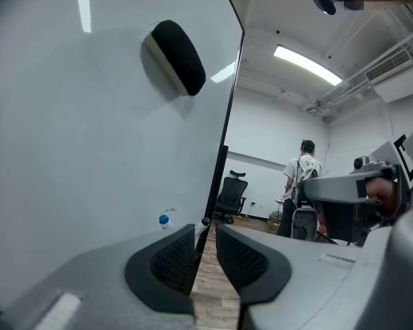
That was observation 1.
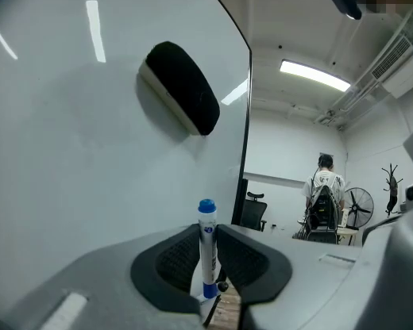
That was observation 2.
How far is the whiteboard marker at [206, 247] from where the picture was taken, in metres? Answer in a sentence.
From the look of it, the whiteboard marker at [206, 247] is 0.10 m from the camera.
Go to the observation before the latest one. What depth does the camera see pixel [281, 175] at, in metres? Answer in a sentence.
The image puts pixel [281, 175] at a depth of 2.67 m.
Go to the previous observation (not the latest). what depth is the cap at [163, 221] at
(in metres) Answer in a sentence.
The cap at [163, 221] appears at a camera distance of 0.19 m.
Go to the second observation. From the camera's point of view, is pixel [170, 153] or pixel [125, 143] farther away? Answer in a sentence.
Of pixel [125, 143] and pixel [170, 153], the one farther from the camera is pixel [170, 153].
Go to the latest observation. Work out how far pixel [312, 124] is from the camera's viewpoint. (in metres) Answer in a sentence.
Pixel [312, 124] sits 2.43 m from the camera.
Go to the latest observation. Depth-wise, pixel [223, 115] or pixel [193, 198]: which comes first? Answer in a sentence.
Between pixel [223, 115] and pixel [193, 198], the lens is nearest to pixel [193, 198].
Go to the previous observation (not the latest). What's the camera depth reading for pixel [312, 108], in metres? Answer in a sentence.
The distance from the camera to pixel [312, 108] is 2.31 m.
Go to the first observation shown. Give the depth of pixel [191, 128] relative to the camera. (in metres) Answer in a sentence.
Pixel [191, 128] appears at a camera distance of 0.24 m.
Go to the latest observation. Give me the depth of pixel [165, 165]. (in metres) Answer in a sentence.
The depth of pixel [165, 165] is 0.15 m.
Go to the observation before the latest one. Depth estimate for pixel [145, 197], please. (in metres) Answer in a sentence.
From the look of it, pixel [145, 197] is 0.17 m from the camera.
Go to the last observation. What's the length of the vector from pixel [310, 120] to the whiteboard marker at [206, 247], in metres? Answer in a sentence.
The Euclidean distance from pixel [310, 120] to the whiteboard marker at [206, 247] measures 3.82 m.
